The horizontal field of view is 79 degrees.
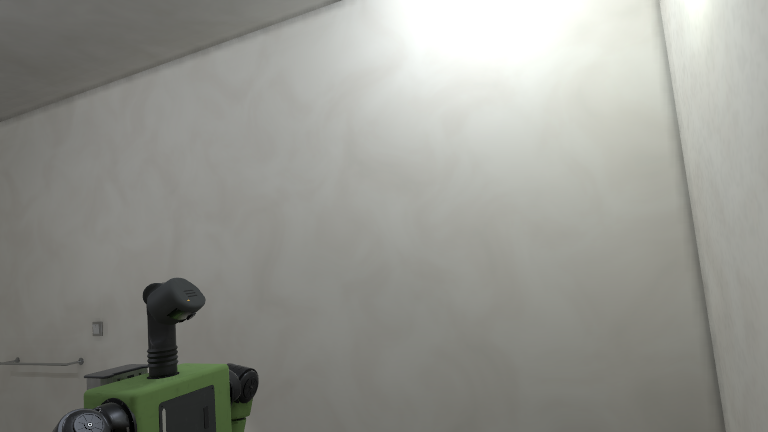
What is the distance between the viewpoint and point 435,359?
1.95 meters

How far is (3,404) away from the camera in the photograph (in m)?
3.20

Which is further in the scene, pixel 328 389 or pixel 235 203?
pixel 235 203

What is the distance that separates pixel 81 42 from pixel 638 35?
102.43 inches

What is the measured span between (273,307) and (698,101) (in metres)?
1.90

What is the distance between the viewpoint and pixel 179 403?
103.5 cm

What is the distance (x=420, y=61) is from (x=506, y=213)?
0.77 meters

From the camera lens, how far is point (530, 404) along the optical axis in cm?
178.0

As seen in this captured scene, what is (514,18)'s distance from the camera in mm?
1896

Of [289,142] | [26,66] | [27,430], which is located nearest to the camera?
[289,142]

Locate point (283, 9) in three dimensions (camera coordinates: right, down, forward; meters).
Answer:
(-0.488, -1.003, 2.285)

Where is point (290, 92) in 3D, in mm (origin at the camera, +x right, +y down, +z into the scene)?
(-466, -616, 2345)

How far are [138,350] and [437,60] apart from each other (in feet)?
7.46

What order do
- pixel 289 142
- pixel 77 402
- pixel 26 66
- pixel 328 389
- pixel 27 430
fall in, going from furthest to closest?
pixel 27 430 → pixel 77 402 → pixel 26 66 → pixel 289 142 → pixel 328 389

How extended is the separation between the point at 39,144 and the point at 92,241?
0.90 m

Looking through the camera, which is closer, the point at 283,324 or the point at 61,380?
the point at 283,324

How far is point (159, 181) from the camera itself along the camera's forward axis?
269.8cm

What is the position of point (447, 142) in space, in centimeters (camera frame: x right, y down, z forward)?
(26.8, -31.0, 198.3)

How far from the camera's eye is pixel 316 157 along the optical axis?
2.26 m

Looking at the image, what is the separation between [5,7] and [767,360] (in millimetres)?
2989

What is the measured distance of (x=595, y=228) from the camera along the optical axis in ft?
5.65

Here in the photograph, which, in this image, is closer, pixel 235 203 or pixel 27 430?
pixel 235 203

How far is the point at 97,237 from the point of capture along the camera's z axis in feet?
9.50
